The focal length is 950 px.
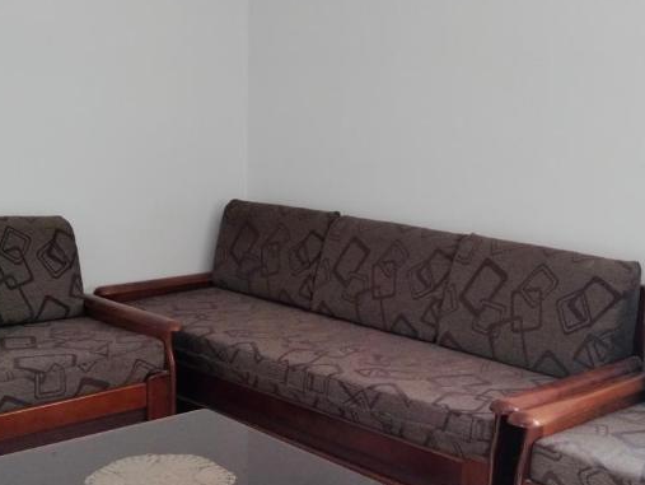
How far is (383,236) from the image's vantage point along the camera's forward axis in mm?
3651

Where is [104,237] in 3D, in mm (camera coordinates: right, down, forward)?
(-915, -19, 3987)

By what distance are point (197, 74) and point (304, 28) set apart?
516mm

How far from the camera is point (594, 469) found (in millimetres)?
2286

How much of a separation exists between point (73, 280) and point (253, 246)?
0.83 m

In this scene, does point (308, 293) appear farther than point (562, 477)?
Yes

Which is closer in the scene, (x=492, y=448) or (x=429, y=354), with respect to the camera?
(x=492, y=448)

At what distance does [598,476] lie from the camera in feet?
7.46

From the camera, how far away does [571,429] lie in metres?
2.48

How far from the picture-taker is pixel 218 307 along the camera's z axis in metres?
3.86

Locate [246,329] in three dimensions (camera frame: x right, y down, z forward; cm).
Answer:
(-29, 32, 352)

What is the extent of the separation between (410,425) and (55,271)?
61.7 inches

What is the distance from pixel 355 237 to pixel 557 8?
1.12 meters

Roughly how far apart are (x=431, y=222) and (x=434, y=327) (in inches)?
19.2

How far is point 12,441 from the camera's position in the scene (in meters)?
2.93

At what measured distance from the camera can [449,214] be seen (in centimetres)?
360

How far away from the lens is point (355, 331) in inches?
138

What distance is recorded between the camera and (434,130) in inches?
143

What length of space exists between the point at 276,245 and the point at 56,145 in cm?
97

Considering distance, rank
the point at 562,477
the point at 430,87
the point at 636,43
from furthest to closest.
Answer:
the point at 430,87 > the point at 636,43 > the point at 562,477

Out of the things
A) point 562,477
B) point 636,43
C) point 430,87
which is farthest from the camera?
point 430,87

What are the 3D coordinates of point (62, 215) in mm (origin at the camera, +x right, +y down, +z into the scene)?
(-1049, -105, 3835)

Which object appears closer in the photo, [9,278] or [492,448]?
[492,448]
